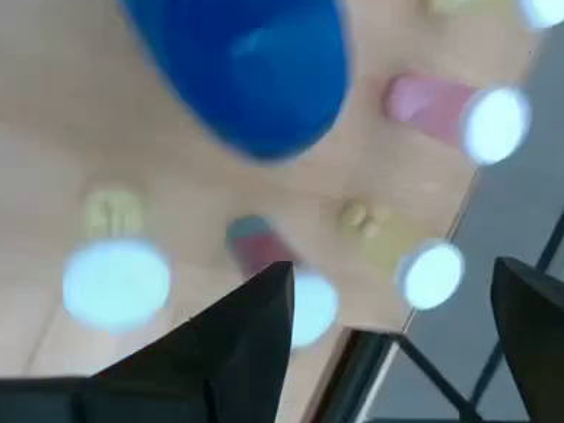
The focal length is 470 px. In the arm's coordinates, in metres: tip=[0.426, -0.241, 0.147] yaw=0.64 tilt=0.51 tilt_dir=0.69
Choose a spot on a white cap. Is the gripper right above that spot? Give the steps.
White cap: pixel (117, 272)
Spot straight below the gripper: (254, 169)
Error right in the picture ≈ -0.056 m
Error up in the picture ≈ -0.005 m
Picture right, in the arm's axes = (cos(yaw), sin(yaw)) = (cos(0.64), sin(0.64)) = (0.802, 0.597)
Picture up, in the arm's axes = (-sin(yaw), cos(yaw)) = (-0.597, 0.802)
Move = error right · picture right + error up · picture up = -0.056 · (0.802, 0.597) + (-0.005) · (-0.597, 0.802) = (-0.042, -0.037) m
Goal = tip + move = (0.426, -0.241) + (-0.042, -0.037) = (0.384, -0.278) m
Distance to move = √((-0.042)² + (-0.037)²) = 0.056 m
Lined up (within 0.02 m)? 0.056 ≥ 0.02, so no
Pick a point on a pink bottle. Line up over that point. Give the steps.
Pink bottle: pixel (474, 117)
Spot straight below the gripper: (254, 169)
Error right in the picture ≈ 0.057 m
Error up in the picture ≈ 0.028 m
Picture right, in the arm's axes = (cos(yaw), sin(yaw)) = (cos(0.64), sin(0.64)) = (0.802, 0.597)
Picture up, in the arm's axes = (-sin(yaw), cos(yaw)) = (-0.597, 0.802)
Move = error right · picture right + error up · picture up = 0.057 · (0.802, 0.597) + 0.028 · (-0.597, 0.802) = (0.029, 0.056) m
Goal = tip + move = (0.426, -0.241) + (0.029, 0.056) = (0.455, -0.185) m
Distance to move = √(0.029² + 0.056²) = 0.063 m
Already lined up (within 0.02 m)? 0.063 ≥ 0.02, so no
